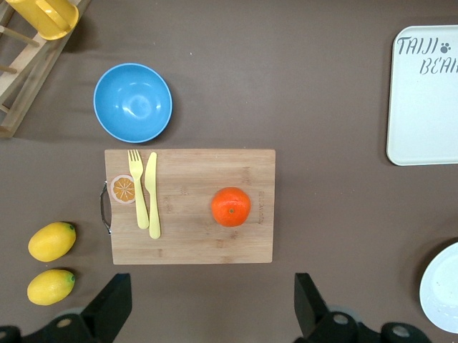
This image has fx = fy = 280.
Jaw opening for the orange at (231, 204), in cm? No need to be exact.
7cm.
Checking: how far is the plate at (439, 280) from my camera right now, in cm? No need to be exact.
60cm.
